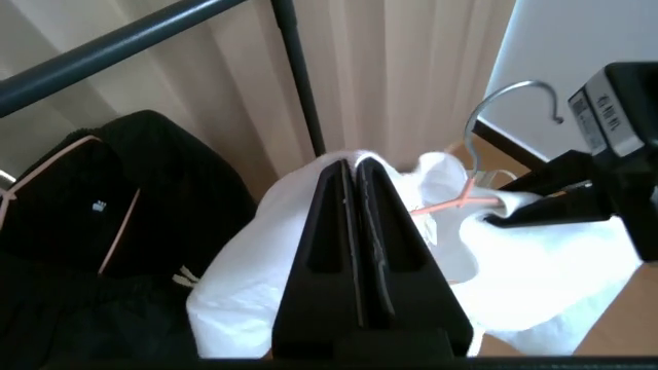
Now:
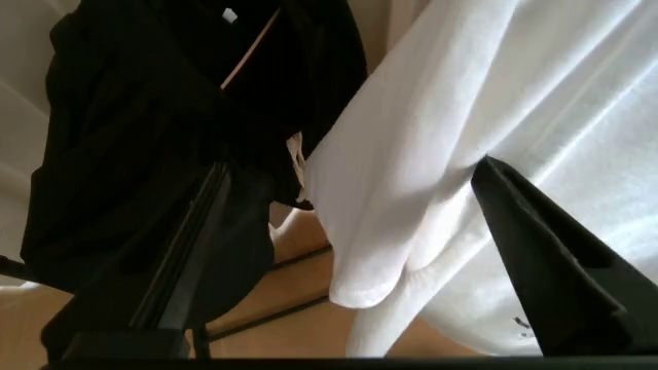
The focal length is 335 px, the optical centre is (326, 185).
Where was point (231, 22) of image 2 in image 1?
[101, 210]
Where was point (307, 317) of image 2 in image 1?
out of view
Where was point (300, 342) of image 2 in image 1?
out of view
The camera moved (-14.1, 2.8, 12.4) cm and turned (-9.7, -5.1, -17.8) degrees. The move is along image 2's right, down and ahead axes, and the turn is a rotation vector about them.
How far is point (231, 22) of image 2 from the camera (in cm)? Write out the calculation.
Same point in image 1: (101, 210)
Lens distortion: small
With the camera's turn undone = (101, 210) rotated by (9.7, 5.1, 17.8) degrees = (149, 91)
Disparity in x = 149 - 231 = -82 px
Pixels from centre = 149 - 326 = -177 px
Depth = (focal length * move right - pixels from centre * move ahead) / disparity = (335 * (-14.1) - (-177) * 12.4) / (-82) = (-4723.5 - (-2194.8)) / (-82) = -2528.7 / (-82) = 30.8 cm
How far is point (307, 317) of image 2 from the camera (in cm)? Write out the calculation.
Same point in image 1: out of view, so can't triangulate
Depth by eye: about 112.3 cm
